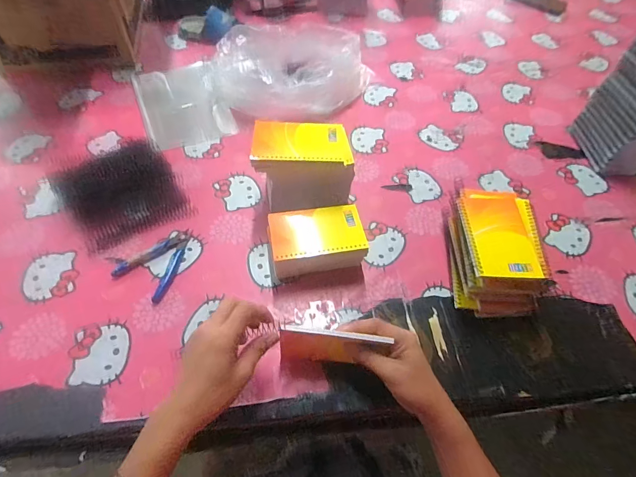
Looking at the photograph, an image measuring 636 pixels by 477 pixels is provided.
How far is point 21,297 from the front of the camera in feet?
1.700

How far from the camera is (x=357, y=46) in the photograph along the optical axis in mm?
764

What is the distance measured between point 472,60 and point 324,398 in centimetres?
88.8

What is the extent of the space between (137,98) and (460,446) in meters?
0.847

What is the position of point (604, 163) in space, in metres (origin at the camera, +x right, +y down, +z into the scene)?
(0.544, -0.142, 0.695)

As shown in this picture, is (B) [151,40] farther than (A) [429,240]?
Yes

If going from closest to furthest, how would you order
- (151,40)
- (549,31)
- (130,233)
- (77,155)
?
(130,233)
(77,155)
(151,40)
(549,31)

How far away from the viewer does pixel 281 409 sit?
1.465ft

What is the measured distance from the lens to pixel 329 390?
466mm

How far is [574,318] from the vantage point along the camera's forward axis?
20.66 inches

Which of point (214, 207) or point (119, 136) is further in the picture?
point (119, 136)

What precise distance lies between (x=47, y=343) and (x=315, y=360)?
0.356 metres

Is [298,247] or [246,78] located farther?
[246,78]

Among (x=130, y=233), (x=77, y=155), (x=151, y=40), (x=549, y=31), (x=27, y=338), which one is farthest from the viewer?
(x=549, y=31)

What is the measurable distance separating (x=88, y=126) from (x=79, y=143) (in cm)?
5.1

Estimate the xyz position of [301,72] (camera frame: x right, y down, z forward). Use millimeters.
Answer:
(-34, -333, 736)

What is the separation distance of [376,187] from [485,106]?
376mm

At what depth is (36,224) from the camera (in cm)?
59.2

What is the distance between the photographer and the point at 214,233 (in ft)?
1.948

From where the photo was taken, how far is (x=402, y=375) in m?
0.411

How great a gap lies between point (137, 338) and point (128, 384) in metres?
0.059

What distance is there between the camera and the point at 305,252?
50.8 centimetres

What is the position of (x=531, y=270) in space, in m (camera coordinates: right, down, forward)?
(0.269, 0.040, 0.462)
